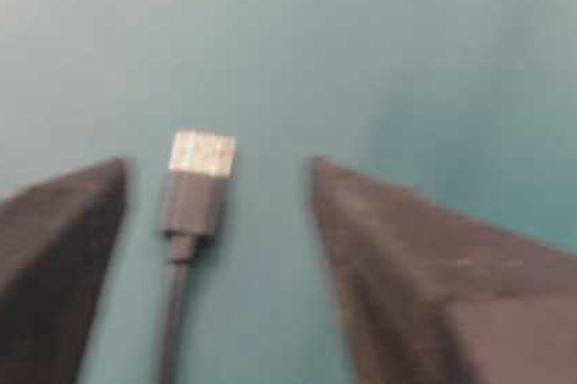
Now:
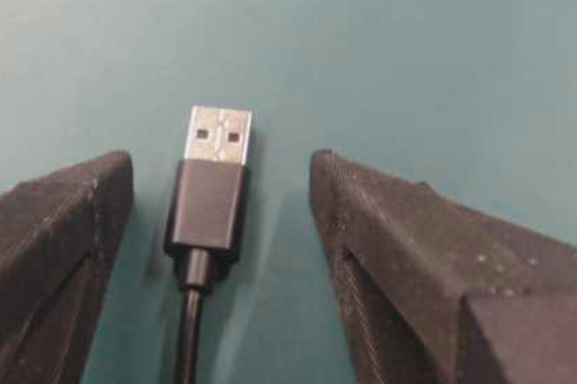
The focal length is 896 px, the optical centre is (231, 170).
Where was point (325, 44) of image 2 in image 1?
[272, 141]
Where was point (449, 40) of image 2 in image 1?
[362, 144]
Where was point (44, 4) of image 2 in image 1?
[65, 99]
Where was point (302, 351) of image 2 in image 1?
[244, 361]
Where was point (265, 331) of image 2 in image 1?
[218, 345]
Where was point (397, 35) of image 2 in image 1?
[325, 137]
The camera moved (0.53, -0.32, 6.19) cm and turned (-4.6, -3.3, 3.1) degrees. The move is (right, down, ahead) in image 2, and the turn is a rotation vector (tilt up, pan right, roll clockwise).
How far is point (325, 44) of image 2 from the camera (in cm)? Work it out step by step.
In image 1: (272, 141)
Lens distortion: small
Without the rotation = (272, 141) rotated by (4.6, 3.3, -3.1) degrees = (321, 65)
Shift in y = 65 - 44 = 21 px
Pixels from centre = 65 - 170 = -105 px
Depth = (focal length * move down - pixels from centre * move ahead) / shift = (896 * (-0.32) - (-105) * 6.19) / 21 = (-286.72 - (-649.95)) / 21 = 363.23 / 21 = 17.3 cm
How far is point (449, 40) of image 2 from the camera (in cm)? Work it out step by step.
In image 1: (362, 144)
Lens distortion: small
Without the rotation = (362, 144) rotated by (4.6, 3.3, -3.1) degrees = (413, 62)
Shift in x = 413 - 449 = -36 px
Pixels from centre = 413 - 231 = 182 px
Depth = (focal length * move right - pixels from centre * move ahead) / shift = (896 * 0.53 - 182 * 6.19) / (-36) = (474.88 - 1126.58) / (-36) = -651.7 / (-36) = 18.1 cm
